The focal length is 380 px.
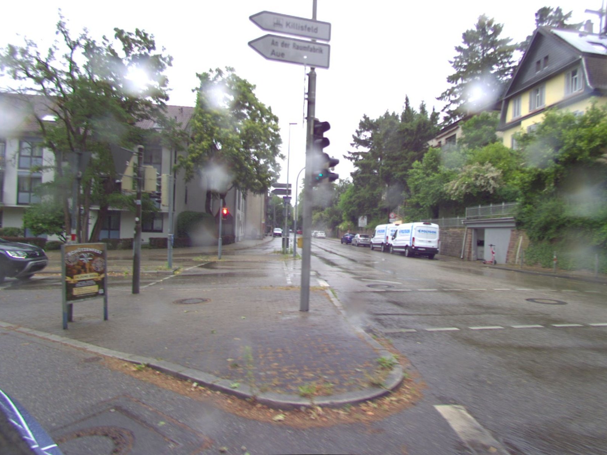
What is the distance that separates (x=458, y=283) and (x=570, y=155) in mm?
11959

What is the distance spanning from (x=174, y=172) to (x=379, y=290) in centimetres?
2209

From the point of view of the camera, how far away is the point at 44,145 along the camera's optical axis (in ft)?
80.9

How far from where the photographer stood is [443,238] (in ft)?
99.7

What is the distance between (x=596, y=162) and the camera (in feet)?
59.8

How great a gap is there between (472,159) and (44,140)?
32263 mm

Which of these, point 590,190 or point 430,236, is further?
point 430,236

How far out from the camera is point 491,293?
9432 millimetres

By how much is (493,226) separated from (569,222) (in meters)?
6.29

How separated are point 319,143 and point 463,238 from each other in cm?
2372

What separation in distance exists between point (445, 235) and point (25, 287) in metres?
27.2

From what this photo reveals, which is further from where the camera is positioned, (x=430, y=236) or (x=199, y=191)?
(x=199, y=191)

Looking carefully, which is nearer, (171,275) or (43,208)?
(171,275)

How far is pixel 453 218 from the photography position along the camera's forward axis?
30.3 metres

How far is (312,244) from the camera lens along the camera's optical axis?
6.89m

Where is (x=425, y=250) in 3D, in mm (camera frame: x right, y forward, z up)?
(8462, 25941, -1583)

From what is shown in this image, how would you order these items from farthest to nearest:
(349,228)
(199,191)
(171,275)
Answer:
(349,228), (199,191), (171,275)

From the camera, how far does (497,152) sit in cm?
3046

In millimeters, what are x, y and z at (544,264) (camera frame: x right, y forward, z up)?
(12331, 18882, -1830)

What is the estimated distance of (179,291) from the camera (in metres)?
10.2

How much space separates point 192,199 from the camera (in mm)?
37414

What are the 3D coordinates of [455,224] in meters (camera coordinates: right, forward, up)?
(12.21, 29.88, 0.23)

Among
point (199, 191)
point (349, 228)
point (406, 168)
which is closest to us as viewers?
point (199, 191)
